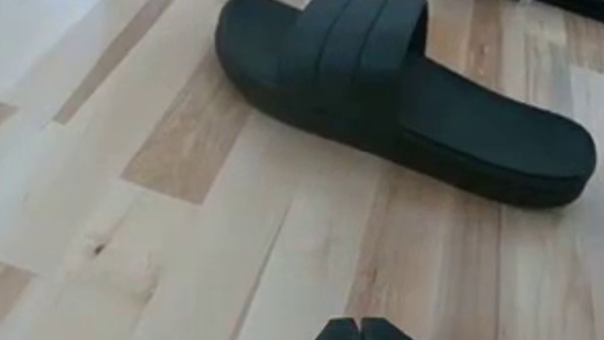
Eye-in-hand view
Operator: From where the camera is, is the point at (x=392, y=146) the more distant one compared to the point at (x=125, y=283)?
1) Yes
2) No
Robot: 1)
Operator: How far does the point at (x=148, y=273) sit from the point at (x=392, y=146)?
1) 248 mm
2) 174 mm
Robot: 2)
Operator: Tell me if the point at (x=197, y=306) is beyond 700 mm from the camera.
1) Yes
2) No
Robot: 2)
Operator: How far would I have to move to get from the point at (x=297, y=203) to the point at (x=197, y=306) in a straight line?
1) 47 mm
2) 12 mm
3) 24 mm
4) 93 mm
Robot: 4)
